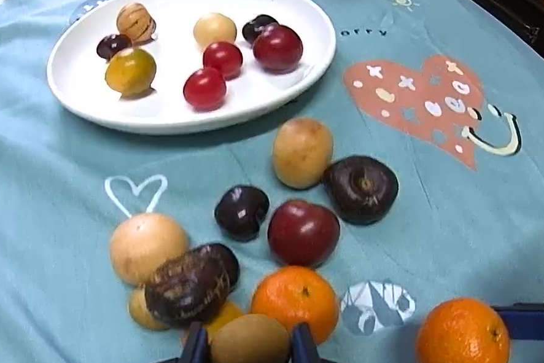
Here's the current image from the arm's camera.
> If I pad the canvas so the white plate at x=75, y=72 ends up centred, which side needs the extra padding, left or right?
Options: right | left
left
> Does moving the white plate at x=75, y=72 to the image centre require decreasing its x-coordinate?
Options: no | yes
no
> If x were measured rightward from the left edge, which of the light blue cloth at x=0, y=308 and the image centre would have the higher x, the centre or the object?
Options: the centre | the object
the centre
